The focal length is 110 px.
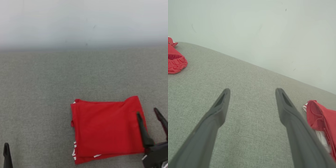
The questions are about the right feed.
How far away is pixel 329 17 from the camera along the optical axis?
0.526 metres

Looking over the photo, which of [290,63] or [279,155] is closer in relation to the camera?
[279,155]

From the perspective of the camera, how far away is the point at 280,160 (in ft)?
0.590

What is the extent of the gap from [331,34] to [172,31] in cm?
81.4

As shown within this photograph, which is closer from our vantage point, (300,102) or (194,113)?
(194,113)

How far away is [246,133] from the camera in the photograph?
0.196 metres

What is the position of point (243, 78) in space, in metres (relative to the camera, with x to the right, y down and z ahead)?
(-0.024, -0.017, 0.334)

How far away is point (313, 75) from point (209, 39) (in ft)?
2.023

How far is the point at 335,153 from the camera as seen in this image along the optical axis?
0.194 meters

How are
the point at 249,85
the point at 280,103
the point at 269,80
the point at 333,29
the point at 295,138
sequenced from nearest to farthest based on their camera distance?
the point at 295,138, the point at 280,103, the point at 249,85, the point at 269,80, the point at 333,29

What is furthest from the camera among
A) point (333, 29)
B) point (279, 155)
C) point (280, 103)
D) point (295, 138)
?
point (333, 29)

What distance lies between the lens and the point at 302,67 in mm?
646

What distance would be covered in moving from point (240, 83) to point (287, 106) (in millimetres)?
228

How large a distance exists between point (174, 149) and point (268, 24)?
0.587 m

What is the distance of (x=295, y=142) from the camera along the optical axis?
6.4 cm

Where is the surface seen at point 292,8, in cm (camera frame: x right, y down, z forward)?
(18.8, -34.7, 52.0)

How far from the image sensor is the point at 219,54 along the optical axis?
446 millimetres

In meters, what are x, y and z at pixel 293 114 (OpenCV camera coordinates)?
(0.028, 0.021, 0.076)

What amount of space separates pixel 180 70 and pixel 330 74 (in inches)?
29.33

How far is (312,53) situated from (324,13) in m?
0.190

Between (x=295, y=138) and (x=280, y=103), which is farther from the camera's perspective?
(x=280, y=103)

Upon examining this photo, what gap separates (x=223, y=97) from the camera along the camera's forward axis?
0.097 metres

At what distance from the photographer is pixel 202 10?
53.5 centimetres
